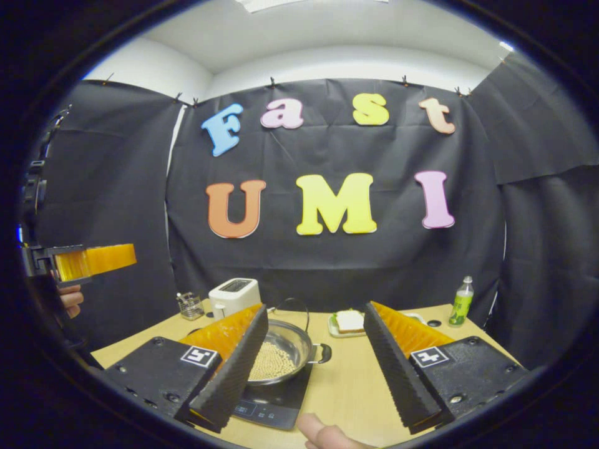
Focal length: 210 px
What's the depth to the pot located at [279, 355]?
Approximately 39.5 centimeters.
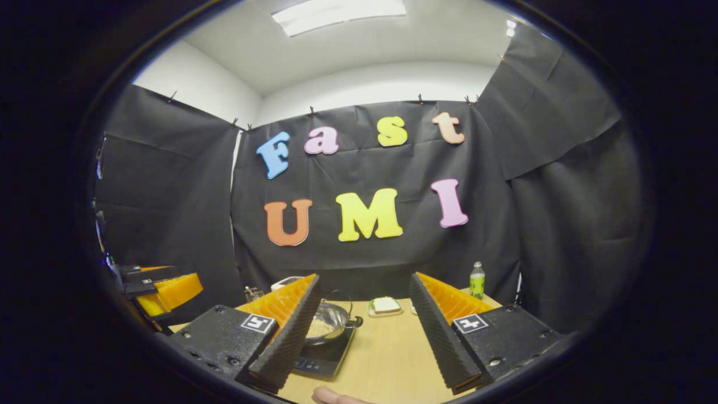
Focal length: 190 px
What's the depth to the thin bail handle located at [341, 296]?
Approximately 94.7 centimeters.
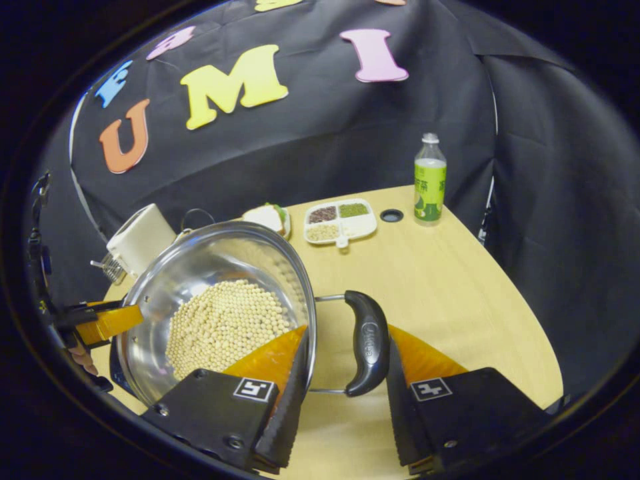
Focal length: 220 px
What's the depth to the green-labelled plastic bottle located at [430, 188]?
Approximately 35.2 centimeters.
